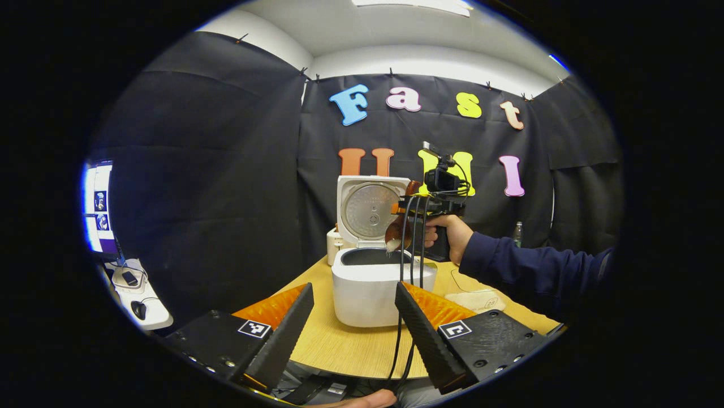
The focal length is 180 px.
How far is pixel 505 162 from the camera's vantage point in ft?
2.60

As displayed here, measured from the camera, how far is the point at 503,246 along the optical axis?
23.9cm

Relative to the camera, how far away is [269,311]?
8.7 centimetres

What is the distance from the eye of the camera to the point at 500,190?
814 millimetres

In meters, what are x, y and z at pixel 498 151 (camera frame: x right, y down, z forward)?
(0.834, -0.386, 0.813)

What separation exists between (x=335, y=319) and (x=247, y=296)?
637 mm

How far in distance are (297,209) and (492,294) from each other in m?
1.03

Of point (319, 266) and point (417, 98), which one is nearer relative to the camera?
point (319, 266)

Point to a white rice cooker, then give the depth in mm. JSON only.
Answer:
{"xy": [376, 286], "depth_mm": 285}

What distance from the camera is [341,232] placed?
1.804 ft

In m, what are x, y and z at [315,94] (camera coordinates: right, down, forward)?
(-0.309, -0.854, 0.968)

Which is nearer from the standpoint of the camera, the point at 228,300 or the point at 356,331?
the point at 356,331

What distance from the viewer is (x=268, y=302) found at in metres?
0.10

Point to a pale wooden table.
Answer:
(350, 345)

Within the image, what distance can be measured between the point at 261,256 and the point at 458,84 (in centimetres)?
170.2

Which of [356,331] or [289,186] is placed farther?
[289,186]

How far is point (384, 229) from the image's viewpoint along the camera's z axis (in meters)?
0.56

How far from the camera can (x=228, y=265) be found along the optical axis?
60.7cm

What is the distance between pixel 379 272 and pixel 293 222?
78.5 cm
